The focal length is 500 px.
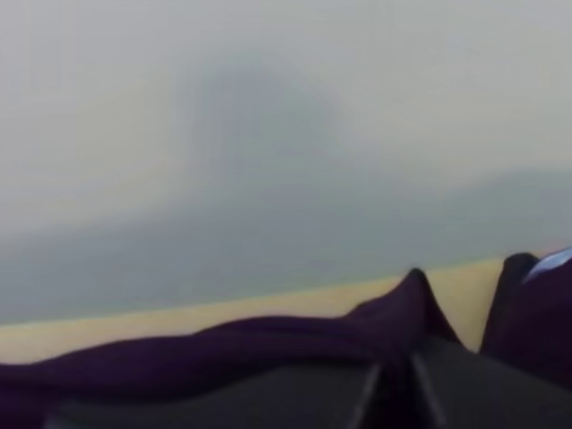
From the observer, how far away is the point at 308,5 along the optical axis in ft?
0.846

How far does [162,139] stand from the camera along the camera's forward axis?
29.8 centimetres

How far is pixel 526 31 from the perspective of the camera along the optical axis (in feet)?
0.905

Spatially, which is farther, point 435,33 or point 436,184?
point 436,184

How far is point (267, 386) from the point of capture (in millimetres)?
64

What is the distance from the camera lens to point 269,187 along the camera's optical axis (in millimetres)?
329

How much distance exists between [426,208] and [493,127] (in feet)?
0.254

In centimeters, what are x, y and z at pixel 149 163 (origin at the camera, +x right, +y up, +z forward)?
(-8.8, 3.1, 30.7)

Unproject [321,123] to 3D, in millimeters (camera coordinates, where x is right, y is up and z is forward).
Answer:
(21, 56, 305)

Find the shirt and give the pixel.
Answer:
(184, 354)

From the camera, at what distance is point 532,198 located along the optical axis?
365 mm

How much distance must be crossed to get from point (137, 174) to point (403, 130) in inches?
6.88

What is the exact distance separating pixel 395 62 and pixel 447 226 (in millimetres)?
144

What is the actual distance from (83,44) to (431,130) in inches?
8.93

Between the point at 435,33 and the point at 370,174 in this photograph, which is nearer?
the point at 435,33

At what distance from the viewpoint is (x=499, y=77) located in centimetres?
29.6

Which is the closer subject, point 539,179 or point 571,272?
point 571,272

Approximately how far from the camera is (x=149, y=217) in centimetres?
33.0
